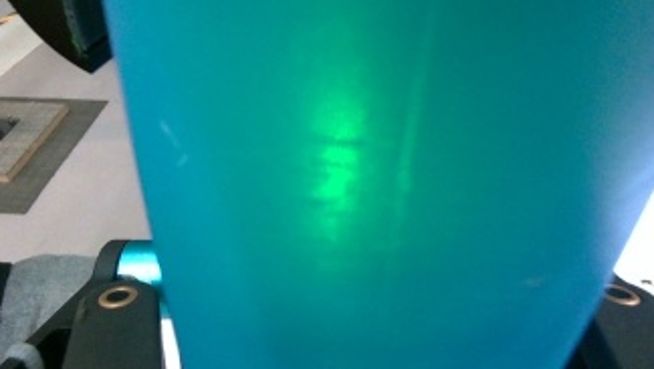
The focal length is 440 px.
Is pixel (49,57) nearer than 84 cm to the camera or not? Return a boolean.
False
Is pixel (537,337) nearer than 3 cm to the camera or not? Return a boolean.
False
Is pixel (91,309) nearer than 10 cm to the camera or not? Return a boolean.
True
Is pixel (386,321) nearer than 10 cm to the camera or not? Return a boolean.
True
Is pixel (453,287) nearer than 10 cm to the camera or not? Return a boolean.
True
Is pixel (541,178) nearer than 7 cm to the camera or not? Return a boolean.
True
